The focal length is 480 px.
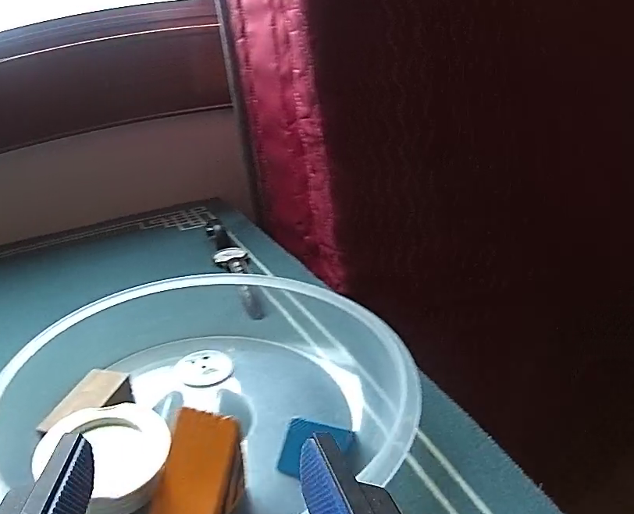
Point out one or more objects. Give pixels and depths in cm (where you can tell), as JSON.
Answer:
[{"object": "wooden block", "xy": [93, 394], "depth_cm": 24.1}, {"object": "red curtain", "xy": [471, 43], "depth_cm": 39.7}, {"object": "clear plastic bowl", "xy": [393, 370]}, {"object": "white ring", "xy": [112, 460]}, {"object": "blue block", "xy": [294, 448]}]

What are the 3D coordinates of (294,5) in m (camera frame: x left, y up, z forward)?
(0.007, 0.205, 0.355)

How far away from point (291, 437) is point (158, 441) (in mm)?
63

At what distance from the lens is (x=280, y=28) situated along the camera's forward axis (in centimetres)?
38.9

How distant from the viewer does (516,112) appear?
438 millimetres

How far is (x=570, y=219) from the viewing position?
1.694 feet

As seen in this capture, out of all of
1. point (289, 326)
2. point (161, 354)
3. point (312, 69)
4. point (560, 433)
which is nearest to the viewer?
point (161, 354)

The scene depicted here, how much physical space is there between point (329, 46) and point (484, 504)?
329mm

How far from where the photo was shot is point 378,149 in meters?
0.40

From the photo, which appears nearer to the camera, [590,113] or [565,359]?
[590,113]

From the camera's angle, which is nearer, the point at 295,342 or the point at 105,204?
the point at 295,342

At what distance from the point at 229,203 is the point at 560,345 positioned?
0.49 meters

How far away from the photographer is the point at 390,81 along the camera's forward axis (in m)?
0.38

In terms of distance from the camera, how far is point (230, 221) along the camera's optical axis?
0.54 metres

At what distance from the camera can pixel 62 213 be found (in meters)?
0.54

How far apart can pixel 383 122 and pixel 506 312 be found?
25.4 cm

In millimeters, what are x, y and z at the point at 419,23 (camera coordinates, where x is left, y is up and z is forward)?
(-97, 199, 374)

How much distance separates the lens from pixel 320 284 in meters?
0.40
